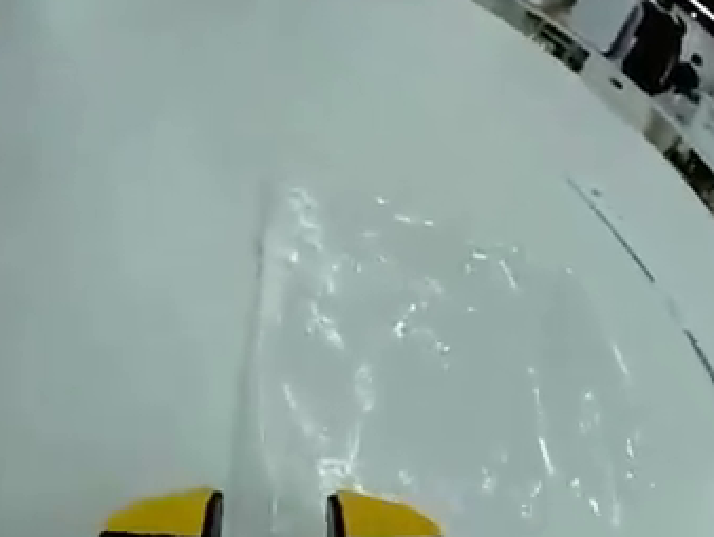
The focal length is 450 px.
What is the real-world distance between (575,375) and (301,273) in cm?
15.8

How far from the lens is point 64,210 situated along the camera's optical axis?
0.524 ft

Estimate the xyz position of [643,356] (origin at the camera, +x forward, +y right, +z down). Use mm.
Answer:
(262, 204, 58)

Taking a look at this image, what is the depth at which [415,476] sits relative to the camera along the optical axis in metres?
0.149

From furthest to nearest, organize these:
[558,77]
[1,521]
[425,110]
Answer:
[558,77]
[425,110]
[1,521]

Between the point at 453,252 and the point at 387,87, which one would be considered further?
the point at 387,87

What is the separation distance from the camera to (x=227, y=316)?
0.528ft

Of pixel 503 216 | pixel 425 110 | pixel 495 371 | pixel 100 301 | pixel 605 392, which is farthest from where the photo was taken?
pixel 425 110

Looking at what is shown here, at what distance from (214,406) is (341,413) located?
4.5 cm

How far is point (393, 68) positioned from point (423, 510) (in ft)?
1.221

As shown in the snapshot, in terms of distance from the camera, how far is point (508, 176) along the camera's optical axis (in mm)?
333

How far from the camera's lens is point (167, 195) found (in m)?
0.188

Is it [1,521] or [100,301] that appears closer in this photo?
[1,521]

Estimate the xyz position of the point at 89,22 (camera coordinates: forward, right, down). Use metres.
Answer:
(0.277, -0.208, -0.208)

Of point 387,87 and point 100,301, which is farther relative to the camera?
point 387,87

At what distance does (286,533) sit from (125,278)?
109mm

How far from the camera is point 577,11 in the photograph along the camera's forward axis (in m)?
1.902

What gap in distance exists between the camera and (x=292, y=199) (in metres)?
0.217

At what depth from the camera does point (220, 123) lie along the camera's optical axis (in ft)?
0.779

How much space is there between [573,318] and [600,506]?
0.114 metres

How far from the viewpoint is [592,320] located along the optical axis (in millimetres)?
258

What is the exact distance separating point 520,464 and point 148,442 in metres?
0.148

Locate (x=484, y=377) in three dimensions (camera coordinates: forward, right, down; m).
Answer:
(0.192, 0.059, 0.048)
